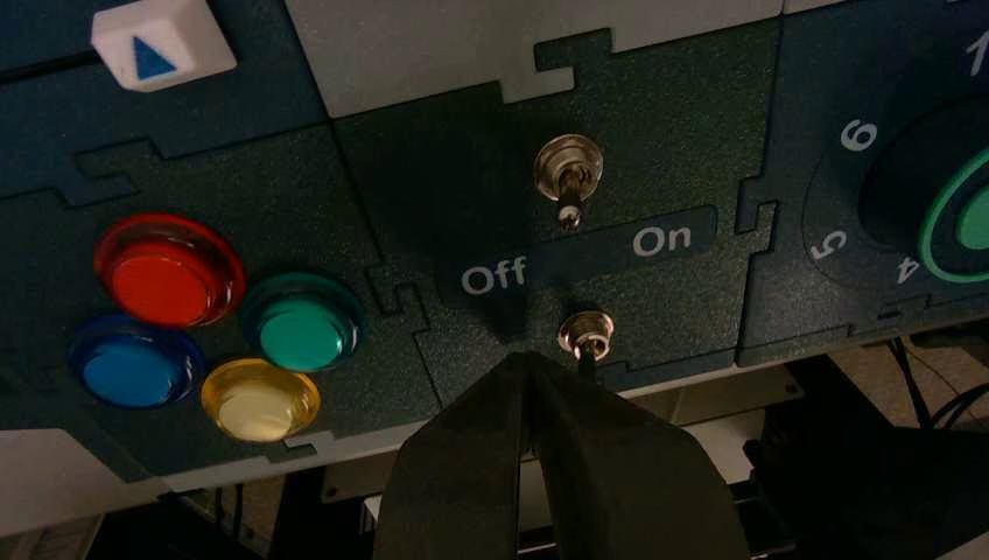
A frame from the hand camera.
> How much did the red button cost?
I can't tell the red button's price from a photo.
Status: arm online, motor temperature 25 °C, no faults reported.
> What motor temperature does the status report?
25 °C
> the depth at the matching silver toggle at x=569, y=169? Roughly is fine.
117 mm
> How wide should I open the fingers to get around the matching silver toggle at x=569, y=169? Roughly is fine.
16 mm
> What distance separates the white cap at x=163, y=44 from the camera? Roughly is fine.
87 mm
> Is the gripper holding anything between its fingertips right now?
No, nothing
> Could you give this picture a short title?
Gripper over a control panel
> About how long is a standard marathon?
A standard marathon is about 42.2 kilometres long.
